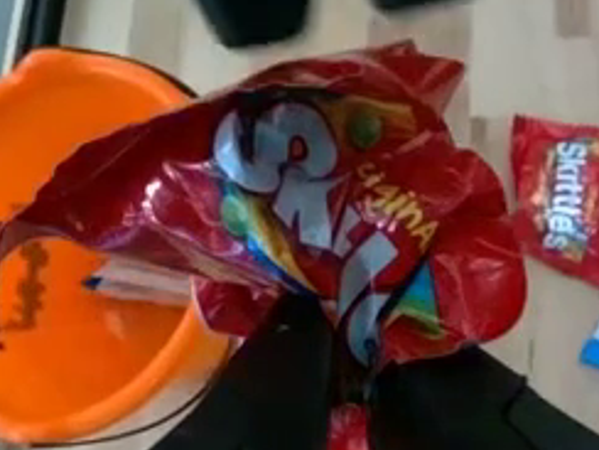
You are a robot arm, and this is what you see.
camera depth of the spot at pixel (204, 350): 0.327 meters
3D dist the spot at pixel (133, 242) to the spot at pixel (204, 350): 0.227 meters
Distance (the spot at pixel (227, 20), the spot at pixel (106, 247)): 0.035 meters
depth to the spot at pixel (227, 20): 0.090 meters
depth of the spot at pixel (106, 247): 0.106 meters
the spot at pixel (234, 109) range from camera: 0.100 meters
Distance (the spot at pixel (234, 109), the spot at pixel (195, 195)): 0.012 meters
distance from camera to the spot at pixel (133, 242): 0.105 meters
